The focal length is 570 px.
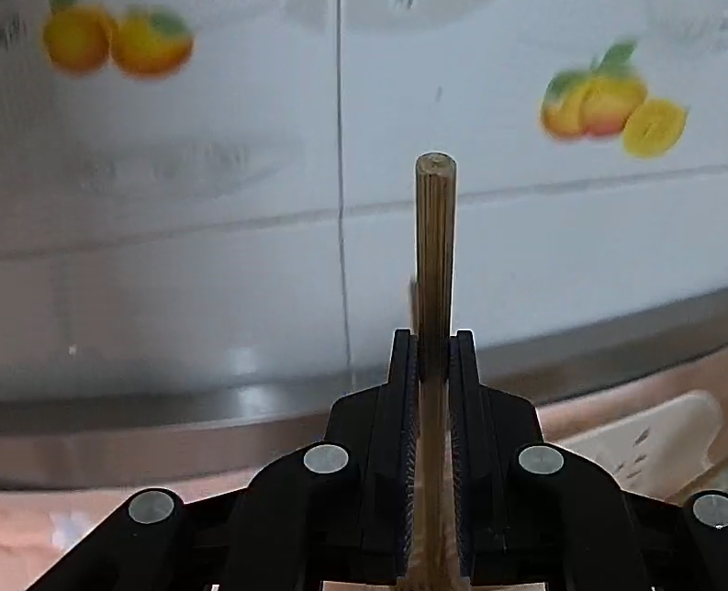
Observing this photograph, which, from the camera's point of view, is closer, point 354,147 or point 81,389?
point 354,147

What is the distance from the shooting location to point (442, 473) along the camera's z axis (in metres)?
0.128

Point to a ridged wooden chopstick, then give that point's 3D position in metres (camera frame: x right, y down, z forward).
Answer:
[434, 244], at (0.013, -0.009, 0.104)

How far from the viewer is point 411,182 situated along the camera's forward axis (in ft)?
0.877

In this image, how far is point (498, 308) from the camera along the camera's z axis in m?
0.336

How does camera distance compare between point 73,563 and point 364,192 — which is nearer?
point 73,563

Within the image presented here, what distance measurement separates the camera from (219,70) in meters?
0.214

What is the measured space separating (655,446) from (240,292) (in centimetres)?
24.8

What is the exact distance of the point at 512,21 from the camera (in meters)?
0.223

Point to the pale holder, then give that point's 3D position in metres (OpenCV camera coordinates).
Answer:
[650, 434], at (0.156, 0.083, 0.282)

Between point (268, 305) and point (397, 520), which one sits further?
point (268, 305)

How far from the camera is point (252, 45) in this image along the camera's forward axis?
0.690 ft

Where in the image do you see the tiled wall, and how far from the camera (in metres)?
(246, 180), 0.250 metres

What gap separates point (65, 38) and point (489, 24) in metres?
0.183

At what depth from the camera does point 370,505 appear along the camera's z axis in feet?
0.260

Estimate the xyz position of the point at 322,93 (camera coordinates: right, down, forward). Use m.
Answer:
(-0.019, -0.085, 0.230)

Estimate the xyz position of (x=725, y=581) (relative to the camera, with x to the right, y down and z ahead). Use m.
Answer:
(0.042, 0.038, 0.053)

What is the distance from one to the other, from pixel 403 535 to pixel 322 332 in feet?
0.804

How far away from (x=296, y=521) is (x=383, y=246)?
225 millimetres

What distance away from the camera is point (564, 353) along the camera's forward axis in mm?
349
